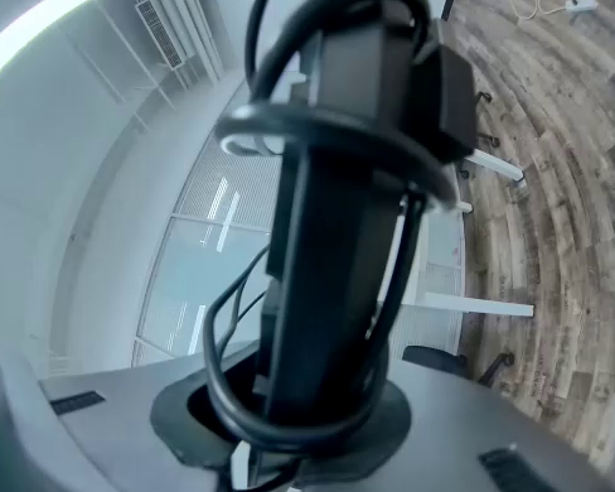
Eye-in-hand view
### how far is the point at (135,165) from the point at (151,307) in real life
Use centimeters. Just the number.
146.8

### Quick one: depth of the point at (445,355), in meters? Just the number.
0.688

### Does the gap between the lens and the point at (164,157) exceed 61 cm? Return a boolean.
True

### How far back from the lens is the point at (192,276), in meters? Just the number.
1.166

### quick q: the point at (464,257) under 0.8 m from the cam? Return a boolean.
False

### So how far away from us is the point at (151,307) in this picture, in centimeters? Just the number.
109.0

